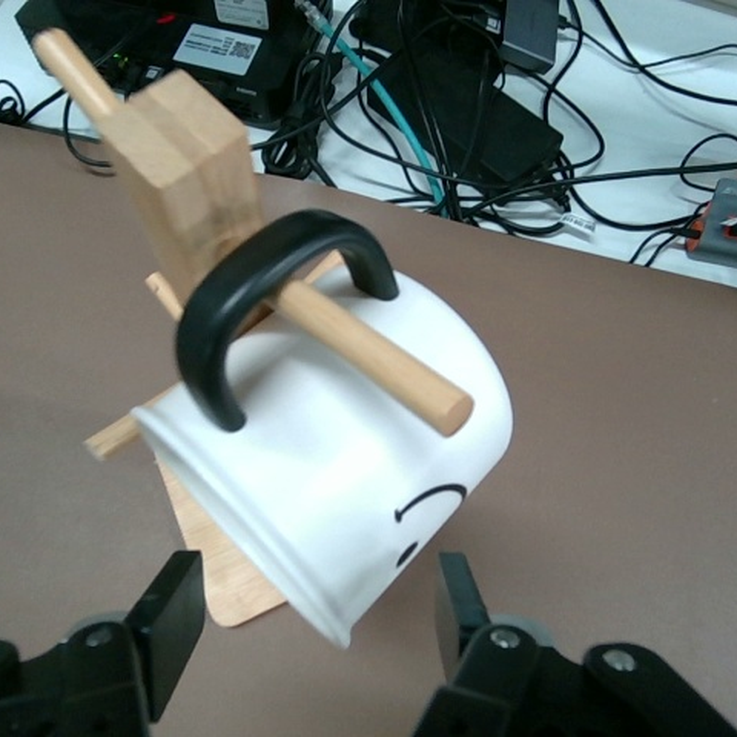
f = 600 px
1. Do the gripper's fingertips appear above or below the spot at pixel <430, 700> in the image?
above
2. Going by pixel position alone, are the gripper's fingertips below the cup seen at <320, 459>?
yes
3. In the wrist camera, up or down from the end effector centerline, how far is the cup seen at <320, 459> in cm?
4.0 cm up
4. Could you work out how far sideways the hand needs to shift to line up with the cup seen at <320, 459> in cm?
0.1 cm to the right
